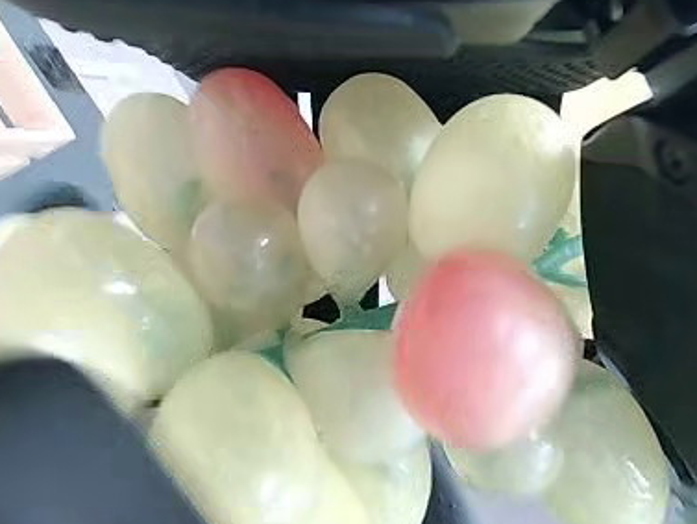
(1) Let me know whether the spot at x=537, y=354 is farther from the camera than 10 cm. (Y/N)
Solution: N.
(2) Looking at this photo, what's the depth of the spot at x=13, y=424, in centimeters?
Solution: The spot at x=13, y=424 lies at roughly 5.6 cm from the camera.
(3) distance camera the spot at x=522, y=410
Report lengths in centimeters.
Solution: Seen from the camera, the spot at x=522, y=410 lies at a depth of 7.3 cm.
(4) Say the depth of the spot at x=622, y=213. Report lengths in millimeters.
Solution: The spot at x=622, y=213 lies at roughly 63 mm from the camera.
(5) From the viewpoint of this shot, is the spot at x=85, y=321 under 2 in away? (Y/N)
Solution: N.
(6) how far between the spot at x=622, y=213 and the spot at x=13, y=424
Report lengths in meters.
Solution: The actual distance between the spot at x=622, y=213 and the spot at x=13, y=424 is close to 0.067 m.
